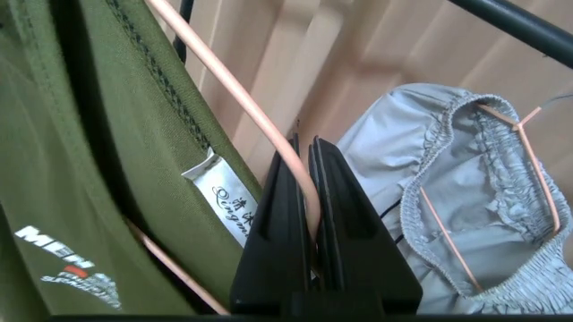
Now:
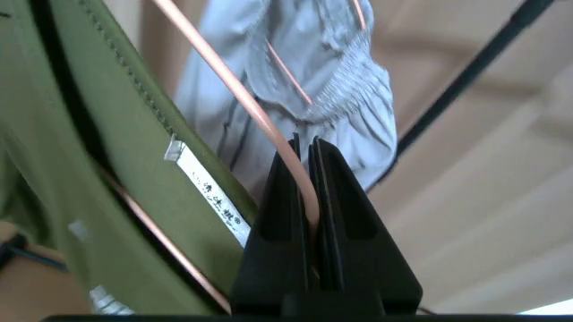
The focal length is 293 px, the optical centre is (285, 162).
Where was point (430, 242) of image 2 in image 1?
out of view
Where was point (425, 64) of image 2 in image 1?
out of view
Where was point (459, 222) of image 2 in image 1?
out of view
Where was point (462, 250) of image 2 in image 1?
out of view
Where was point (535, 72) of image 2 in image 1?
out of view
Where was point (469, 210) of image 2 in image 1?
out of view
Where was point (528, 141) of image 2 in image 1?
out of view
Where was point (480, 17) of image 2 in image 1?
out of view
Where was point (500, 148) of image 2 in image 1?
out of view
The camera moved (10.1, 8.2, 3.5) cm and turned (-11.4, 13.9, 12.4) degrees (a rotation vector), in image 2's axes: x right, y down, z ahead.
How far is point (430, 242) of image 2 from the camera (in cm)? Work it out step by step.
Match in image 1: out of view, so can't triangulate
Estimated depth ≈ 87.9 cm
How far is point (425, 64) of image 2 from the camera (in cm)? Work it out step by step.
Match in image 1: out of view, so can't triangulate
Estimated depth ≈ 51.1 cm
